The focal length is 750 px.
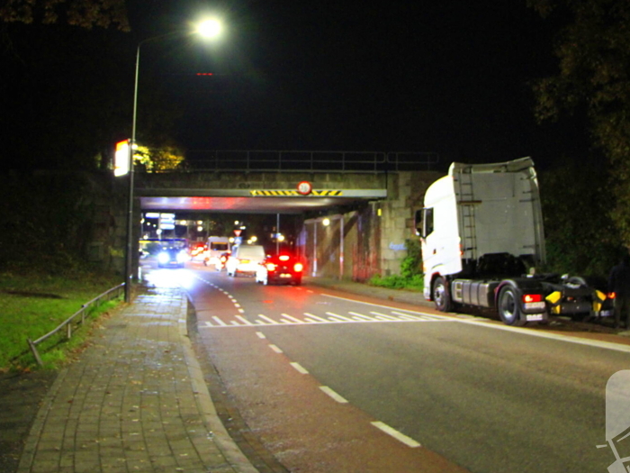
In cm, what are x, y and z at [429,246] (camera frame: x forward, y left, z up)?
(2277, -351, -30)

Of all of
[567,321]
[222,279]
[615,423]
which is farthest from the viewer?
[222,279]

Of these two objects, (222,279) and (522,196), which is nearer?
(522,196)

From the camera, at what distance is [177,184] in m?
38.7

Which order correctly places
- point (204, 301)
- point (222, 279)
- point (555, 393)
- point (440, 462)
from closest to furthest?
point (440, 462)
point (555, 393)
point (204, 301)
point (222, 279)

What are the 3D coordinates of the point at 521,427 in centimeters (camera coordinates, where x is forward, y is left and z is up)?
(776, -214, -198)

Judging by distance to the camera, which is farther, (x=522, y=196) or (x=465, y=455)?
(x=522, y=196)

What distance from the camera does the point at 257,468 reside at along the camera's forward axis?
6.57 metres

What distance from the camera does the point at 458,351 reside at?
1340 centimetres

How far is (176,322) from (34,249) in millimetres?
16882

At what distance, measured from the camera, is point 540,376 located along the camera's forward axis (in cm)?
1069

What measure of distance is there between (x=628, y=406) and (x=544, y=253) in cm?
1193

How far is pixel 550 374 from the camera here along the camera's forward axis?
10787 millimetres

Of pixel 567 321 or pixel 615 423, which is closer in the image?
pixel 615 423

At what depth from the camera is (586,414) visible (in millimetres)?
8199

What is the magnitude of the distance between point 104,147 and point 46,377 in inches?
1411

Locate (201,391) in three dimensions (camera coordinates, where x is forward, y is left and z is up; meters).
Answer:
(9.74, 1.45, -1.97)

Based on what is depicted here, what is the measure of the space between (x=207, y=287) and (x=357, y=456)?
3176 centimetres

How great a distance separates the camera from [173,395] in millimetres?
9263

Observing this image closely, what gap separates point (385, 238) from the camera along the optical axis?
3762 cm

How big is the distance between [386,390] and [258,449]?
3049 mm

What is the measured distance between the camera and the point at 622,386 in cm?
968

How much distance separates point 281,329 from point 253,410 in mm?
8821
